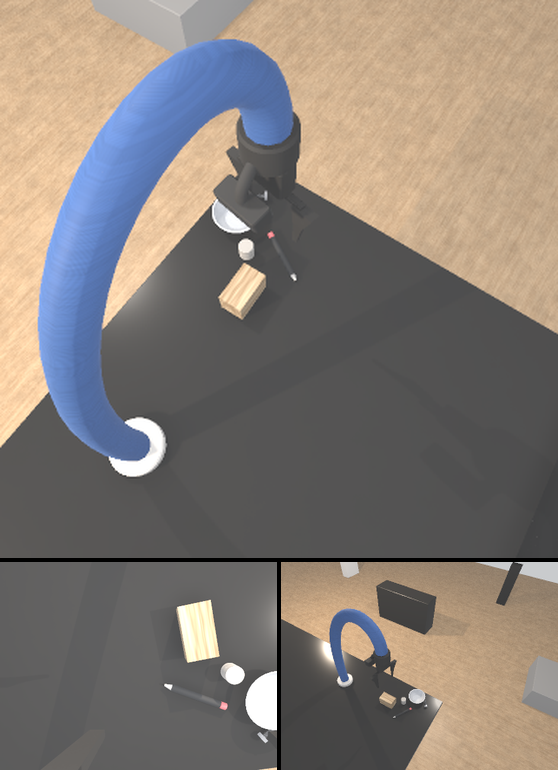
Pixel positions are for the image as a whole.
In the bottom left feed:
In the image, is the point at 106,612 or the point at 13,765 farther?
the point at 13,765

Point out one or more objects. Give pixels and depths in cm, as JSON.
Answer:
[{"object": "cylinder", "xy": [232, 673], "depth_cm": 32.9}, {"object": "bolt", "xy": [264, 735], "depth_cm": 36.2}, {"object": "bowl", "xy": [276, 700], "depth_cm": 35.6}, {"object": "marker", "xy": [196, 696], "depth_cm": 36.6}, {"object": "block", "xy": [198, 631], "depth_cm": 30.9}]

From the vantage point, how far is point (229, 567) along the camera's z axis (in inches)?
13.24

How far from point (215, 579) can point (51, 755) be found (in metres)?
0.426

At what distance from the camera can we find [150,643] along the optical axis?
0.373 meters

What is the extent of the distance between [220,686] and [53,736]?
31.6 centimetres

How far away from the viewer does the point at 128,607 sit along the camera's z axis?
1.207ft

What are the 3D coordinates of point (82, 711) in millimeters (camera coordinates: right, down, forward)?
(-100, 82, 410)

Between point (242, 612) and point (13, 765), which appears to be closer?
point (242, 612)

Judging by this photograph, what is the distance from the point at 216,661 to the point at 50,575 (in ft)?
1.004

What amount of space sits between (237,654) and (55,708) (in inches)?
13.07

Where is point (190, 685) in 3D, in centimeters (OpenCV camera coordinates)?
(9.1, 3.4, 37.6)

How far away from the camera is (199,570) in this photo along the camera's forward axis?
1.126 ft

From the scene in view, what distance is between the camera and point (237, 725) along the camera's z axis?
0.377m

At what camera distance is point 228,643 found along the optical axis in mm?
356

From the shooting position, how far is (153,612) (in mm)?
364

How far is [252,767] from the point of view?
15.22 inches
